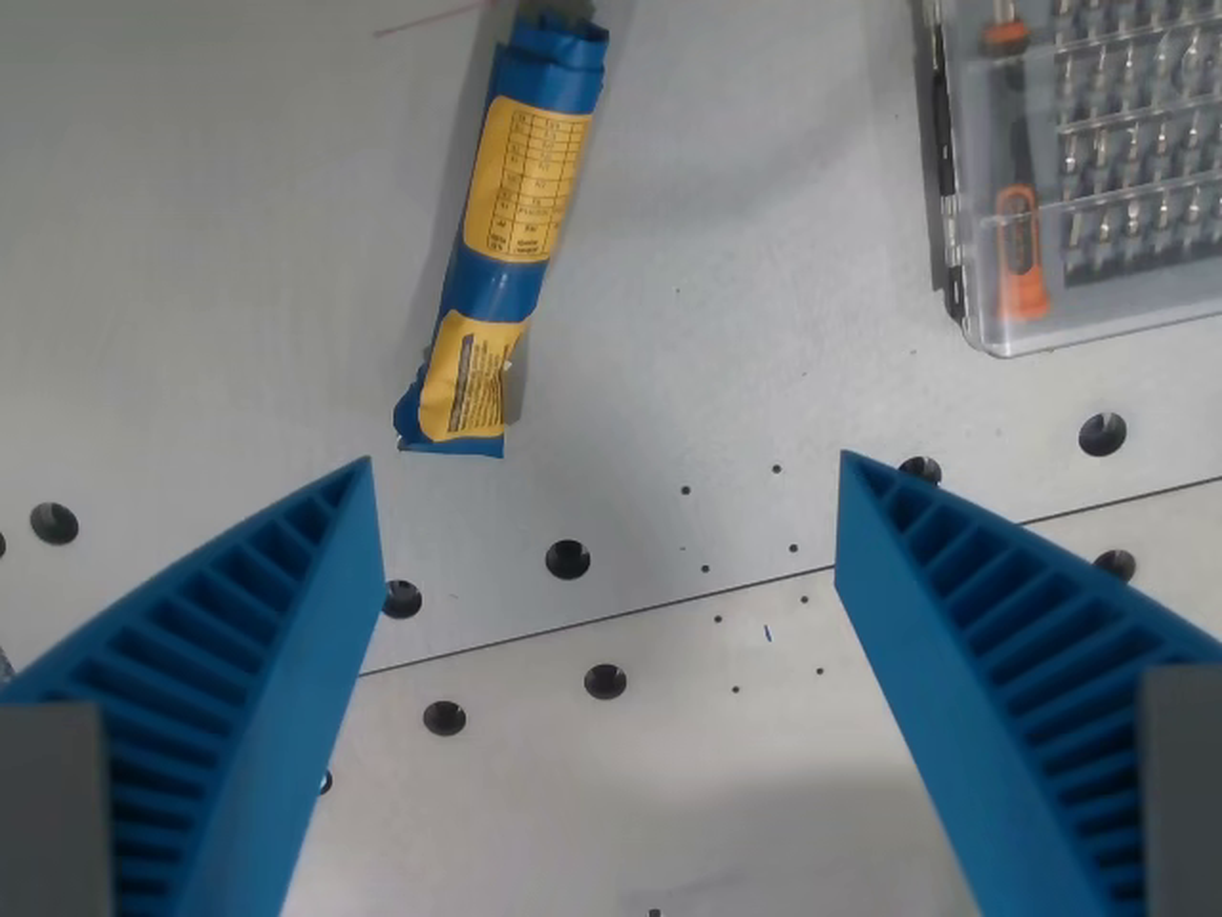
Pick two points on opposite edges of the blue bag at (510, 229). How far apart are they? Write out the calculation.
Physical span ≈ 3.1 cm
Endpoints: (464, 217), (558, 243)
Apparent span = √((558 − 464)² + (243 − 217)²) = 98 px
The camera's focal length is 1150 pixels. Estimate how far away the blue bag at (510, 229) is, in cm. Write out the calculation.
Depth = focal length × physical span ÷ apparent span = 1150 × 3.1 ÷ 98 = 36.4 cm
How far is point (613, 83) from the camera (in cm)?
38.5
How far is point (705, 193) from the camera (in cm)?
40.2
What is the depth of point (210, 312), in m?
0.416
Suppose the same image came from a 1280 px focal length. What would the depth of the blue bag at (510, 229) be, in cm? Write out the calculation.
Depth = focal length × physical span ÷ apparent span = 1280 × 3.1 ÷ 98 = 40.5 cm
